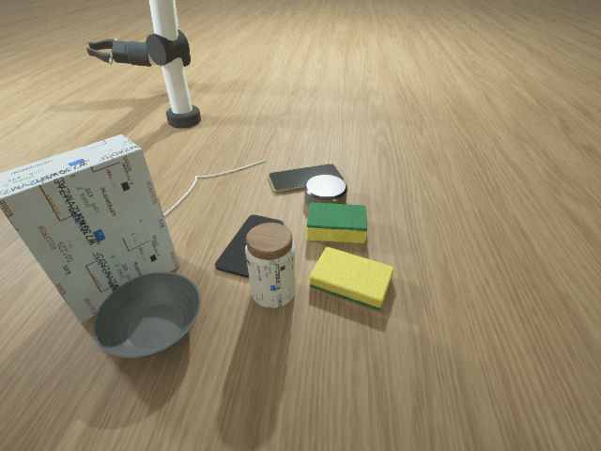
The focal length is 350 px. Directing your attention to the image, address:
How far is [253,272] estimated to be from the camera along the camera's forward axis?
46.9 cm

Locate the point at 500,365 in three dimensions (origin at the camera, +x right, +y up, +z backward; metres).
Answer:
(0.253, -0.176, -0.444)

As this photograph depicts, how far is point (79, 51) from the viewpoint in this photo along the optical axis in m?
1.61

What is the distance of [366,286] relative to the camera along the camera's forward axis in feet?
1.68

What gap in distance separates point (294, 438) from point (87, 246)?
0.34 meters

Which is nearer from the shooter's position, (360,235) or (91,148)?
(91,148)

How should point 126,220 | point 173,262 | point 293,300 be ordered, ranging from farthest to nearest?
point 173,262 → point 293,300 → point 126,220

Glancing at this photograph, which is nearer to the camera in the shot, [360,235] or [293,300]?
[293,300]

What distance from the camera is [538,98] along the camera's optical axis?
114.0cm

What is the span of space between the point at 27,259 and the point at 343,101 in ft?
3.01

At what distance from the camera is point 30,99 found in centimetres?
115.5

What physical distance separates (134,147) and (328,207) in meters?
0.33

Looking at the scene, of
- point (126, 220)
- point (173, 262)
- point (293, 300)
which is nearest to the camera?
point (126, 220)

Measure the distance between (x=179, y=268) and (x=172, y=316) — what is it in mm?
97

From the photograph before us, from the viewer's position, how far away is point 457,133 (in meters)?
0.94

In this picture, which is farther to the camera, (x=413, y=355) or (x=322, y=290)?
(x=322, y=290)

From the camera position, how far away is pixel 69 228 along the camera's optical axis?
0.42 metres

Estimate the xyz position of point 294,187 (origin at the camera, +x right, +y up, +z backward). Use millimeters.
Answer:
(-13, 80, -737)

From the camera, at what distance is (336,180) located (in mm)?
706

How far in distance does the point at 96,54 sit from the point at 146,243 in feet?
2.87

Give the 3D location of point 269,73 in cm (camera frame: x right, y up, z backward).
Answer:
(-11.7, 58.2, -134.7)

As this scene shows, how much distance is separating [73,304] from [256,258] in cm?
25.7

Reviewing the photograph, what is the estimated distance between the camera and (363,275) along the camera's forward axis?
526 mm
